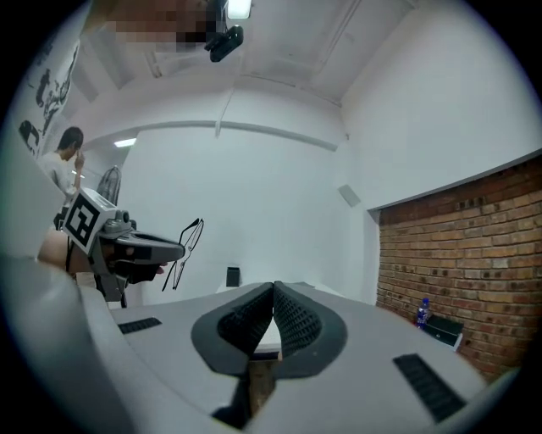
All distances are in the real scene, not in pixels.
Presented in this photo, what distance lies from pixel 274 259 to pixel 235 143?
1125 millimetres

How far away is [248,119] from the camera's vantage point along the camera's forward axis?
111.9 cm

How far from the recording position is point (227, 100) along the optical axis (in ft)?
3.69

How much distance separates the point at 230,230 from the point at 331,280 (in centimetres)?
101.1

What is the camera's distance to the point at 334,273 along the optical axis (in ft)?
3.52

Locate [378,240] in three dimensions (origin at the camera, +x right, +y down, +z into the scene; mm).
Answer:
(1027, 239, 1017)

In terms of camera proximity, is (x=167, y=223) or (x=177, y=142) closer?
(x=167, y=223)

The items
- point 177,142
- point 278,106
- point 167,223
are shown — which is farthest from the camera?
point 278,106

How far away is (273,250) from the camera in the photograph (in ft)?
3.33

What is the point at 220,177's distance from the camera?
3.400 ft

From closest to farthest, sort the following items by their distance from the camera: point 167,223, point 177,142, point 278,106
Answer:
point 167,223
point 177,142
point 278,106

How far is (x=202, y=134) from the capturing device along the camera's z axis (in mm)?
1074

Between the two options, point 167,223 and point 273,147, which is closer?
point 167,223

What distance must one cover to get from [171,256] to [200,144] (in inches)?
50.67

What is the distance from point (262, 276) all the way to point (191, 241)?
629mm

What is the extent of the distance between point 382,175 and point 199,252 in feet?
5.40

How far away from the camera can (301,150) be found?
1233 millimetres

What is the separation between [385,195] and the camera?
2.758 ft

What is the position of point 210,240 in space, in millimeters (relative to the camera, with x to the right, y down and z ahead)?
(-484, 195, 940)

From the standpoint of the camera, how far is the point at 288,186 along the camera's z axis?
1.13m

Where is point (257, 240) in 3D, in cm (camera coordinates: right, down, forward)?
(-11.2, 19.8, 100.6)

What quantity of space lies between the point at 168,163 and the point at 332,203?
5.354ft
